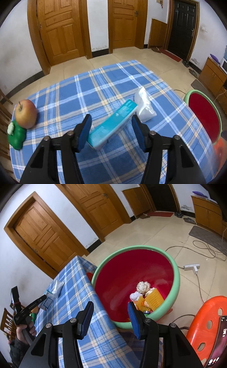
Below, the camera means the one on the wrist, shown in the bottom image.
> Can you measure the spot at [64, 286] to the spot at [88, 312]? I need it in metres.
0.277 metres
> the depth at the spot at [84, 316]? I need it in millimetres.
Looks like 82 millimetres.
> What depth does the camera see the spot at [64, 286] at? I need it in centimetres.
Estimated at 31.6 centimetres.
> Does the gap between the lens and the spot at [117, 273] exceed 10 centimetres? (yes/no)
Yes.
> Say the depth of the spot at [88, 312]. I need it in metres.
0.091 metres or so.
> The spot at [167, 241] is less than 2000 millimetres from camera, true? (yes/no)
Yes.
